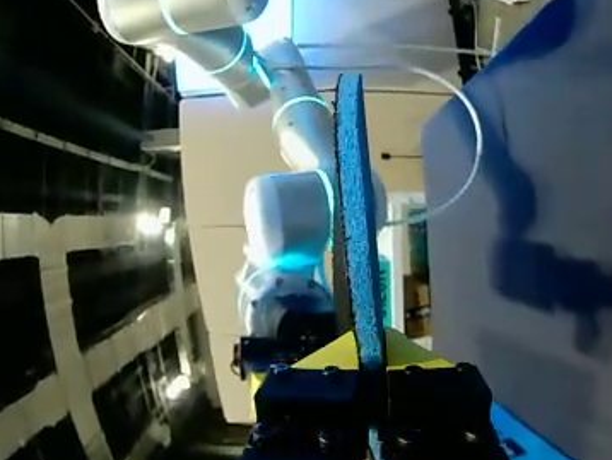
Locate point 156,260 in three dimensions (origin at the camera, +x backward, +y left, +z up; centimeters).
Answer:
(-739.4, 327.4, -71.7)

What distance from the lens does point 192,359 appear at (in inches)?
298.58

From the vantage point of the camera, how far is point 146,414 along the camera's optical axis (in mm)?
6662

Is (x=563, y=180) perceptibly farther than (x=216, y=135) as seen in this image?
No

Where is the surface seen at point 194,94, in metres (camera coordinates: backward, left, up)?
(-1.970, 0.691, 0.769)

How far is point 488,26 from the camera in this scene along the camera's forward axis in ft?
5.742

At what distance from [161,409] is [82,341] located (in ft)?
9.538

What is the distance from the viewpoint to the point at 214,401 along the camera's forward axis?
24.988 ft

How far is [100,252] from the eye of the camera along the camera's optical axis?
5822 millimetres

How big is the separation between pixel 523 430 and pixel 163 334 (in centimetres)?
811.1

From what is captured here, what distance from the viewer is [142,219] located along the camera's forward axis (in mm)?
6939

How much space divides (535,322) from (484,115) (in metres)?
0.384

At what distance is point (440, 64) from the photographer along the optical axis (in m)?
2.050

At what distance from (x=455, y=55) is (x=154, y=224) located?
6.817 meters

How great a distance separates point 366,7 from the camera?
2.055 metres

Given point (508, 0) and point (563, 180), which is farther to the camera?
point (508, 0)

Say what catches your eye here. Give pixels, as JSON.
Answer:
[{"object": "insole", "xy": [356, 200]}]

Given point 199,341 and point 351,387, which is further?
point 199,341
